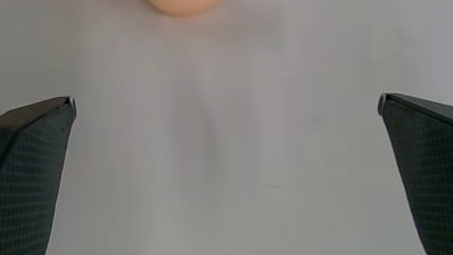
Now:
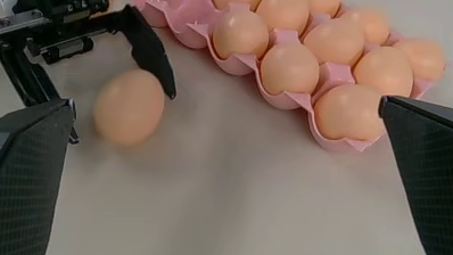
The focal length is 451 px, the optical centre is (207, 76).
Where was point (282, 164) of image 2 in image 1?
out of view
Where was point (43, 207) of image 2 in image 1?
on the gripper
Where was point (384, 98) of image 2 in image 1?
on the gripper
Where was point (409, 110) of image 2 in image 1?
on the gripper
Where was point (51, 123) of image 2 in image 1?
on the gripper
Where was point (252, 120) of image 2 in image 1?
out of view
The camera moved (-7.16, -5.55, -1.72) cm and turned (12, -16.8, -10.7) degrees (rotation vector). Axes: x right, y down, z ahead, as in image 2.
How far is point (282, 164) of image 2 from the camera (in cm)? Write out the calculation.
Same point in image 1: out of view, so can't triangulate
Depth ≈ 28.2 cm
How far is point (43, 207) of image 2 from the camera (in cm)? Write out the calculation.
Same point in image 1: it moves with the camera, so can't triangulate
Depth ≈ 8.4 cm
